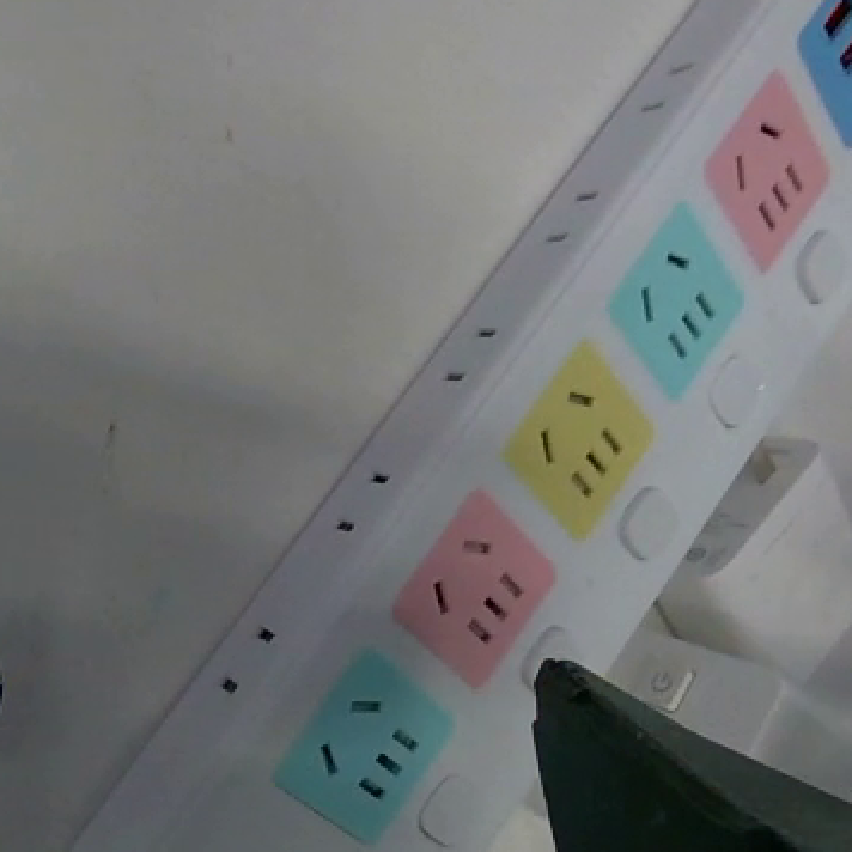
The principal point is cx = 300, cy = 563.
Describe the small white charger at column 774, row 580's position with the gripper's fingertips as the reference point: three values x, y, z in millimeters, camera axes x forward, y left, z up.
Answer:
102, -134, 13
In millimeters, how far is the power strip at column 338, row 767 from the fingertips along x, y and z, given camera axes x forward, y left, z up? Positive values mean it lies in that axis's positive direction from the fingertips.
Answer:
47, -14, -25
